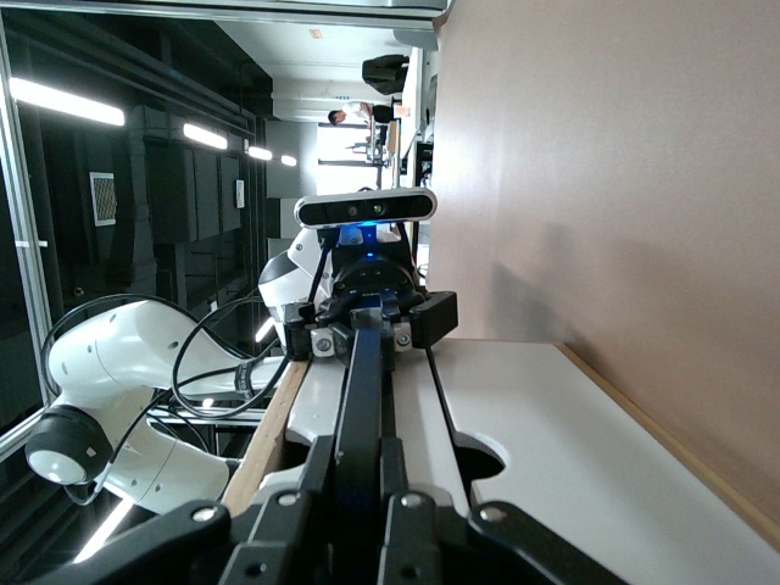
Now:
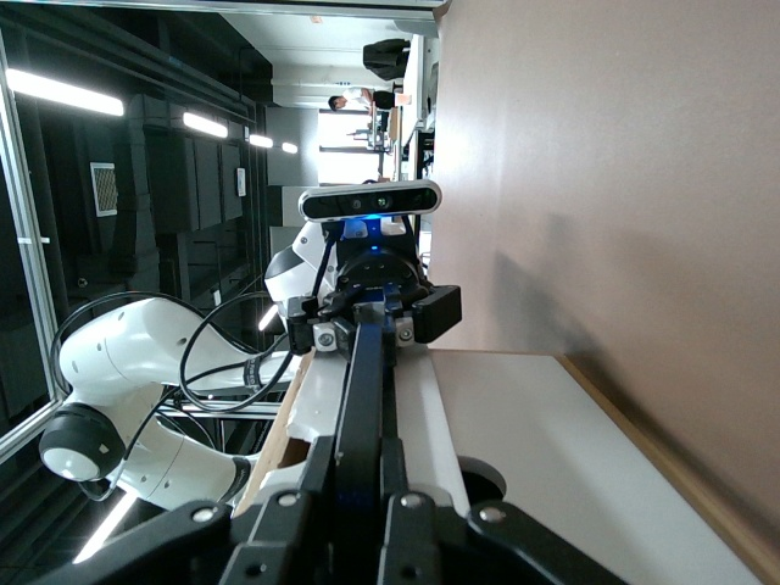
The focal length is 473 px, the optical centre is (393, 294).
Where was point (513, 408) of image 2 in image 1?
[514, 390]
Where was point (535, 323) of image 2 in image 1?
[535, 317]
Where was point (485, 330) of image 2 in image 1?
[484, 331]
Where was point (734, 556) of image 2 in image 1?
[739, 521]
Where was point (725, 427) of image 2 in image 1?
[728, 398]
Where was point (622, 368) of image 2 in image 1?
[622, 352]
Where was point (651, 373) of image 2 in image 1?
[652, 354]
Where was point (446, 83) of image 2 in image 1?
[445, 90]
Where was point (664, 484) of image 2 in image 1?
[668, 458]
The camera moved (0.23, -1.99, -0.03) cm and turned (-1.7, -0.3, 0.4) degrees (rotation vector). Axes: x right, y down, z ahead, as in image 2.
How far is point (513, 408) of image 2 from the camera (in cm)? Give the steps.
In image 1: (514, 390)
Lens distortion: small
With the camera's turn undone = (514, 390) rotated by (1.7, 0.3, -0.4) degrees = (517, 375)
Parallax in y = 375 - 408 = -33 px
Pixels from centre = 375 - 294 = 81 px
Depth = (focal length * move down - pixels from centre * move ahead) / parallax = (473 * (-1.99) - 81 * (-0.03)) / (-33) = (-941.27 - (-2.43)) / (-33) = -938.84 / (-33) = 28.4 cm
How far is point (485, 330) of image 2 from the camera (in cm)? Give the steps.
In image 1: (484, 331)
Lens distortion: small
With the camera's turn undone = (484, 331) rotated by (1.7, 0.3, -0.4) degrees = (487, 316)
Parallax in y = 316 - 330 = -14 px
Pixels from centre = 316 - 294 = 22 px
Depth = (focal length * move down - pixels from centre * move ahead) / parallax = (473 * (-1.99) - 22 * (-0.03)) / (-14) = (-941.27 - (-0.66)) / (-14) = -940.61 / (-14) = 67.2 cm
